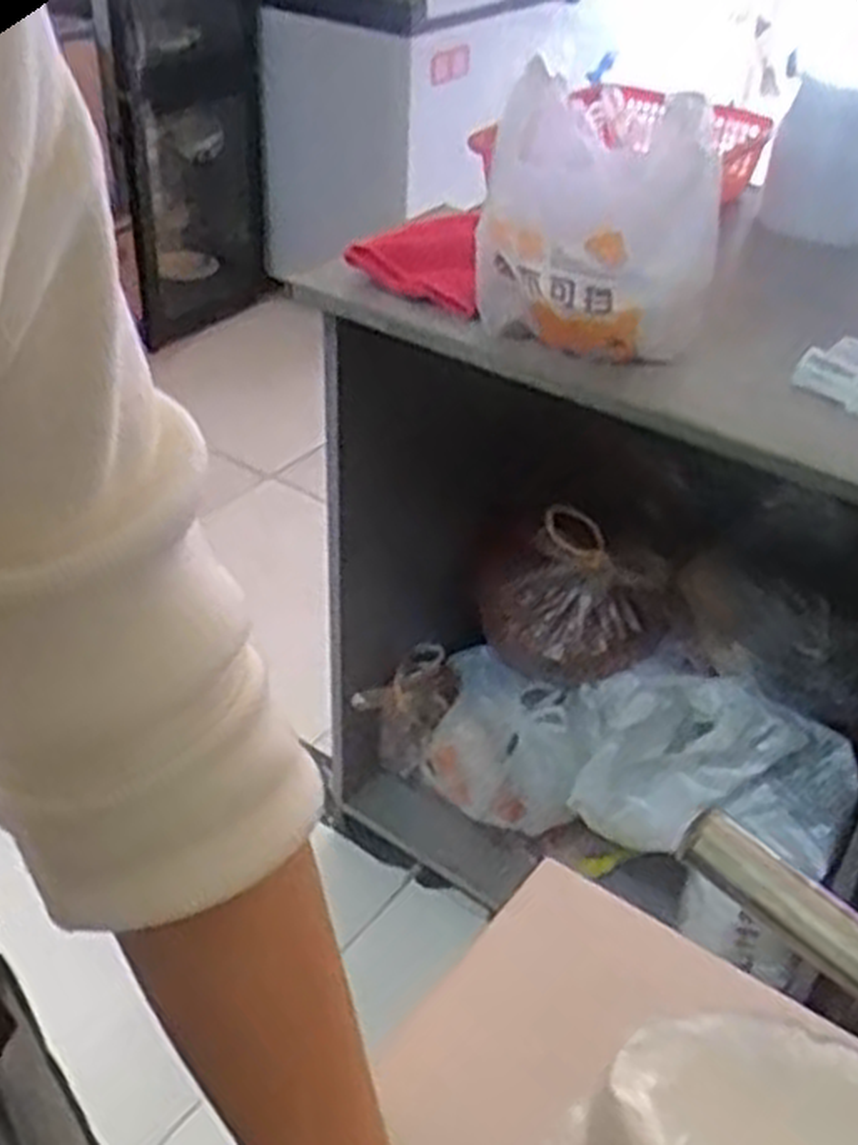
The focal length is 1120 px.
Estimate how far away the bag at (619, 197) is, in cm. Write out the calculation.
Endpoints: (608, 86), (606, 359)
True size ≈ 23.3 cm
Size in the image = sqrt((608 - 606)^2 + (359 - 86)^2) = 273 px
Depth = focal length * true size / size in the image = 1120 * 23.3 / 273 = 95.6 cm
